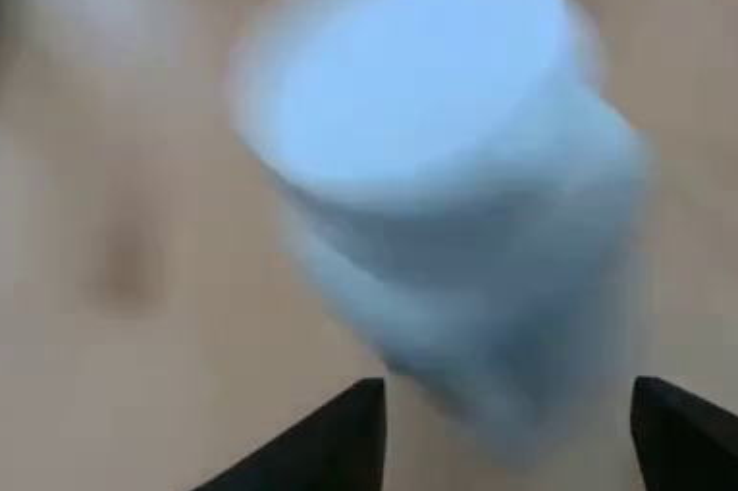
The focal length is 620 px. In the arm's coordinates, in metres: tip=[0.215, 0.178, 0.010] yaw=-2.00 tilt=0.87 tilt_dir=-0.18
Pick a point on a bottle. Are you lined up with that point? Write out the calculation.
Bottle: pixel (446, 174)
Spot straight below the gripper: (508, 398)
Gap right in the picture ≈ 0.003 m
Gap up in the picture ≈ 0.010 m
Picture right, in the arm's axes = (cos(yaw), sin(yaw)) = (cos(-2.00), sin(-2.00)) = (-0.416, -0.909)
Picture up, in the arm's axes = (-sin(yaw), cos(yaw)) = (0.909, -0.416)
Move = gap right × picture right + gap up × picture up = 0.003 × (-0.416, -0.909) + 0.010 × (0.909, -0.416) = (0.008, -0.007) m
Goal = tip + move = (0.215, 0.178) + (0.008, -0.007) = (0.223, 0.171) m
Length of the move = √(0.008² + (-0.007)²) = 0.011 m
Lined up (within 0.02 m)? 0.011 < 0.02, so yes
